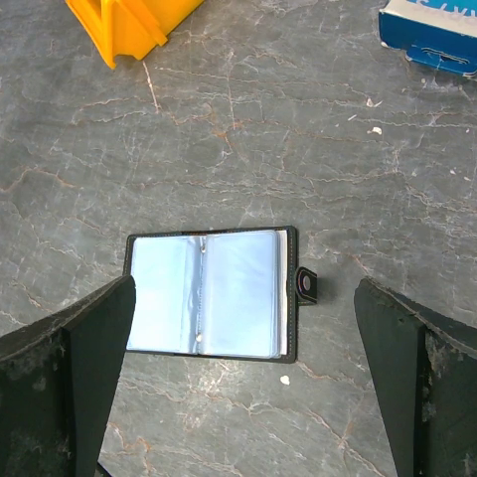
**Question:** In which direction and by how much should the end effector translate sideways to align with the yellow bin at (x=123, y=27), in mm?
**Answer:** 111 millimetres to the left.

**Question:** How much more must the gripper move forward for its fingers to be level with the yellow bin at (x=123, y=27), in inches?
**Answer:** 11.9 inches.

